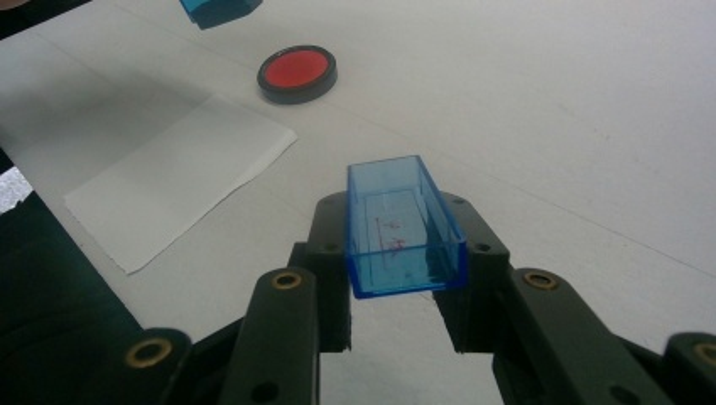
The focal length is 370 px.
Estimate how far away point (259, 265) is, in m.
0.217
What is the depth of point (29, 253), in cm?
25.0
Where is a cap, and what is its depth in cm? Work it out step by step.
Position in the image: (404, 226)
Edge pixels: (346, 232), (453, 219)
Size in pixels = √((453 − 346)² + (232 − 219)²) = 108 px
Actual size ≈ 2.5 cm
Distance from the camera = focal length × actual size / size in pixels = 370 × 2.5 / 108 = 8.6 cm
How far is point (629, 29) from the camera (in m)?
0.305
